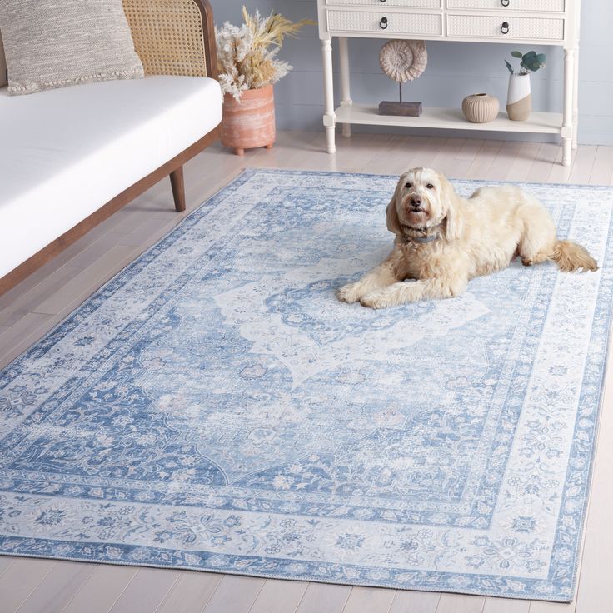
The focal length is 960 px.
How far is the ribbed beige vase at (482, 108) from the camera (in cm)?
410.9
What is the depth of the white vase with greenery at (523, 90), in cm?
410.2
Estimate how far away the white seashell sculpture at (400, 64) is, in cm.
420.7
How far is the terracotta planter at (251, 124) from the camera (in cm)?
438.3
